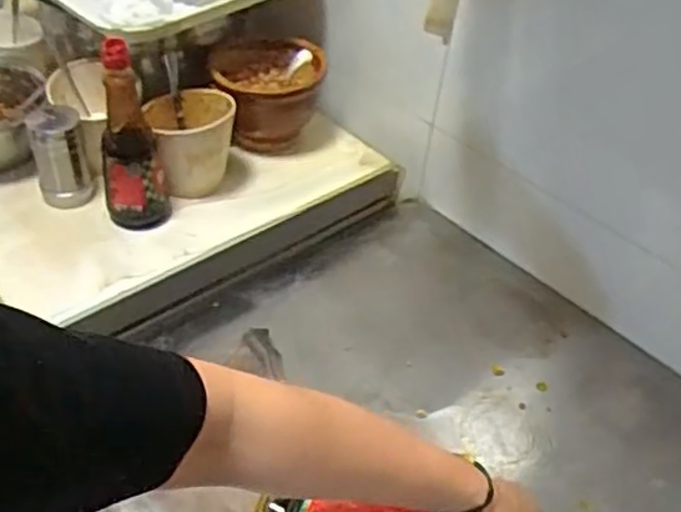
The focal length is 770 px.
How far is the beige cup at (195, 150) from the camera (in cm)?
96.2
